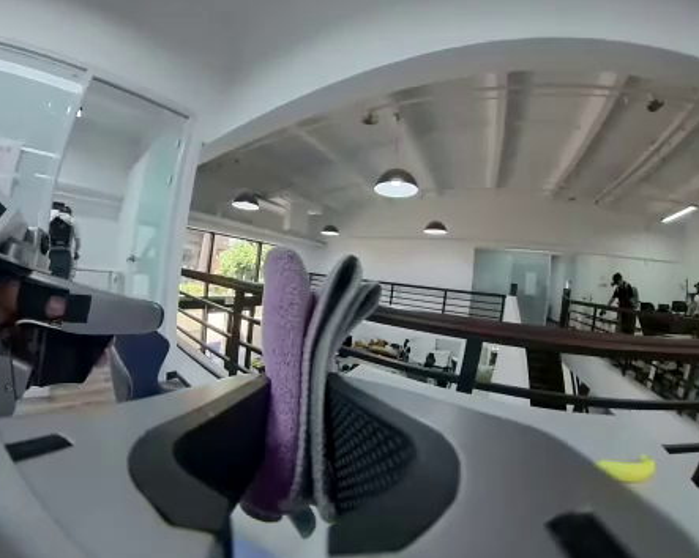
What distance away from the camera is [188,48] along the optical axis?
131.1cm

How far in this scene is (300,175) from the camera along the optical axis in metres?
5.698

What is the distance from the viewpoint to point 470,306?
608.3 cm

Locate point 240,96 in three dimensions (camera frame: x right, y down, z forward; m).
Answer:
(-0.891, -1.588, 1.580)

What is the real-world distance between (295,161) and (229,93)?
3.402m

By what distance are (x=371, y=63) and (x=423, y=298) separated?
613.2 cm

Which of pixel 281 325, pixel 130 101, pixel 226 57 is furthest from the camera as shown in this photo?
pixel 226 57

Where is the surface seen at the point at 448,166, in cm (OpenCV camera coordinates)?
(230.5, -246.9, 496.9)

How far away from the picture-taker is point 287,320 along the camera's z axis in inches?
4.15

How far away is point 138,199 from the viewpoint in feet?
5.378

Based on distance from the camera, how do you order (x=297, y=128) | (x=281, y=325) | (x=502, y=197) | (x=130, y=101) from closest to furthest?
(x=281, y=325) → (x=130, y=101) → (x=297, y=128) → (x=502, y=197)

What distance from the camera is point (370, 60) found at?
102.5 cm

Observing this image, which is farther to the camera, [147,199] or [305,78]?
[147,199]

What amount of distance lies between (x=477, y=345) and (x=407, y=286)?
19.195ft

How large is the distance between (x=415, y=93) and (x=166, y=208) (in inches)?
133.00

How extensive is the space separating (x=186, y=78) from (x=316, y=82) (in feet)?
4.655

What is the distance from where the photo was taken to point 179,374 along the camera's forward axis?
5.708 ft

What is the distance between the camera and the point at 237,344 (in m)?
1.463

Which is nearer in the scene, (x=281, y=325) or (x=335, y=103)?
(x=281, y=325)

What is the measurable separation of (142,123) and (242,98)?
999 mm

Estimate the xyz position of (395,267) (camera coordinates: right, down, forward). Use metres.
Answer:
(1.316, -0.331, 6.904)

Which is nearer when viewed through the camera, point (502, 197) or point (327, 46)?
point (327, 46)

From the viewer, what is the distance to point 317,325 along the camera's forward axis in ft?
0.356
